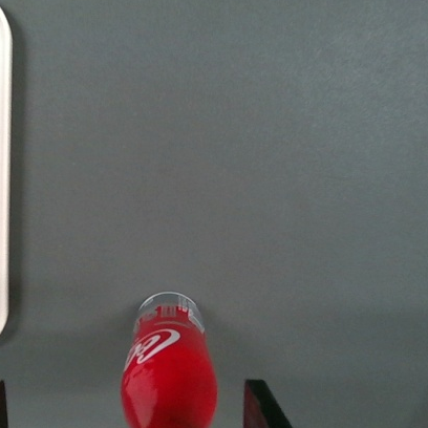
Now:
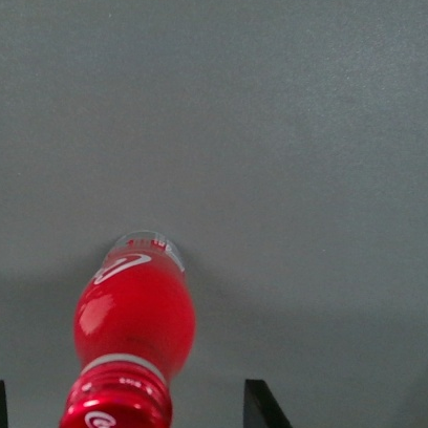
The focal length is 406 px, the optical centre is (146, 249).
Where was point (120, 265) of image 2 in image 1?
[156, 345]
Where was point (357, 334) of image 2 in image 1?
[358, 375]
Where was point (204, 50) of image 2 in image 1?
[215, 139]
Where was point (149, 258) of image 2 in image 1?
[178, 335]
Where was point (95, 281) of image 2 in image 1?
[138, 360]
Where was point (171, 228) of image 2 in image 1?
[191, 288]
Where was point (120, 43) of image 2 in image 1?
[143, 136]
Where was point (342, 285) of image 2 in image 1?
[343, 334]
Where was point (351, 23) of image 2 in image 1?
[341, 112]
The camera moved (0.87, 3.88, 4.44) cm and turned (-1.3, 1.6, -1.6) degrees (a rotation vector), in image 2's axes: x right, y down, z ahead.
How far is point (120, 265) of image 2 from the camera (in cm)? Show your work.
Match in image 1: (156, 345)
Lens distortion: small
Without the rotation = (156, 345) rotated by (1.3, -1.6, 1.6) degrees = (142, 335)
Disparity in y = 335 - 265 = 70 px
Pixels from centre = 335 - 249 = 86 px
Depth = (focal length * move down - pixels from centre * move ahead) / disparity = (406 * 3.88 - 86 * 4.44) / 70 = (1575.28 - 381.84) / 70 = 1193.44 / 70 = 17.0 cm
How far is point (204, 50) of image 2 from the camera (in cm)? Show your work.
Match in image 1: (215, 139)
Lens distortion: small
Without the rotation = (215, 139) rotated by (1.3, -1.6, 1.6) degrees = (207, 131)
Disparity in y = 131 - 50 = 81 px
Pixels from centre = 131 - 249 = -118 px
Depth = (focal length * move down - pixels from centre * move ahead) / disparity = (406 * 3.88 - (-118) * 4.44) / 81 = (1575.28 - (-523.92)) / 81 = 2099.2 / 81 = 25.9 cm
